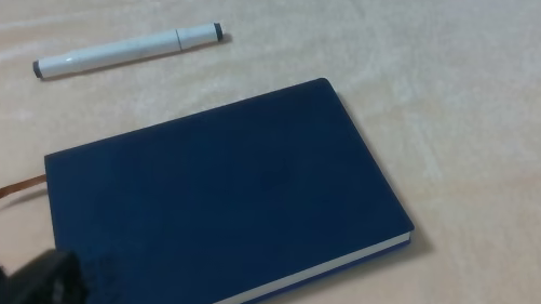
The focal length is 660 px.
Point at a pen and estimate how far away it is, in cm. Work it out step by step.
Pixel: (130, 50)
Edges: (33, 71), (222, 31)
Size in the image = sqrt((222 - 33)**2 + (71 - 31)**2) = 193 px
Real size ~ 14.9 cm
Depth = focal length * real size / size in the image = 660 * 14.9 / 193 = 51.0 cm
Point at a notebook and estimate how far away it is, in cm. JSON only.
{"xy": [225, 210], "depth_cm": 41.7}
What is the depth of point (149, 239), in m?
0.404
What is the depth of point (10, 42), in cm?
55.0
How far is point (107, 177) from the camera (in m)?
0.437
